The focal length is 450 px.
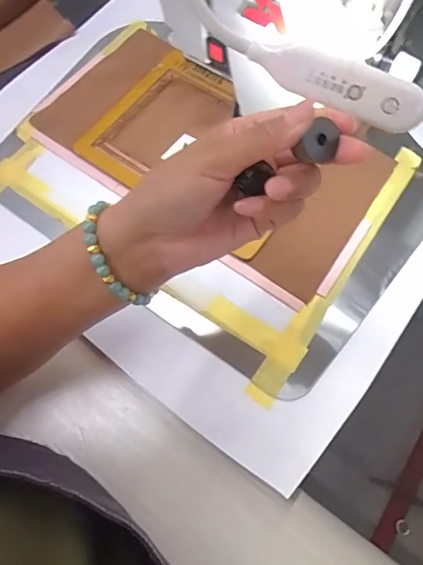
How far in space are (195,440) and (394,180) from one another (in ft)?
1.006

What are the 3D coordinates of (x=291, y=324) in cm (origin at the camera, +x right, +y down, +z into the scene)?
(7.1, 3.6, 39.8)

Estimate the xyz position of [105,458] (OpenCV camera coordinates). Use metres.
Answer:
(-0.087, 0.144, 0.396)

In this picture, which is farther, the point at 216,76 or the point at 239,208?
the point at 216,76

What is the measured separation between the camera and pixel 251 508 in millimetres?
368

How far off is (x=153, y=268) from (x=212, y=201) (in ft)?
0.178

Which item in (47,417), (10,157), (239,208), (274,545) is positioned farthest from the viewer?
(10,157)

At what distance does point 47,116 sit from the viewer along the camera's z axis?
506 millimetres

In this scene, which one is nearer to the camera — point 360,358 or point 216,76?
point 360,358

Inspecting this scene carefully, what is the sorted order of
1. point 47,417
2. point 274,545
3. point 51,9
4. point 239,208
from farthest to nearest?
1. point 51,9
2. point 47,417
3. point 274,545
4. point 239,208

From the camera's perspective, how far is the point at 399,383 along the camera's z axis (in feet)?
1.218

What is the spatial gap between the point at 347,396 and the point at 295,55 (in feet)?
0.867

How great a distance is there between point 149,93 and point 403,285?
1.128 feet

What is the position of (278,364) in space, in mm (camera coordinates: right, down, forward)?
(57, 68, 383)

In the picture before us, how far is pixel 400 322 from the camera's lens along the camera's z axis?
0.389 metres

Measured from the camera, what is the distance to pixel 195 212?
9.57 inches

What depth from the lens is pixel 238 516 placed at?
367 mm

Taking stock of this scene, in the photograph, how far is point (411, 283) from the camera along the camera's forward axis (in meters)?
0.401

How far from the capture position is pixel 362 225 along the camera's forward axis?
421 millimetres

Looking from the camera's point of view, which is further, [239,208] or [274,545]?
[274,545]

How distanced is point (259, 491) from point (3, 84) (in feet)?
1.658

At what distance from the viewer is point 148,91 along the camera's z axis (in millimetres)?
501

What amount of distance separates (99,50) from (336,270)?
0.385 meters
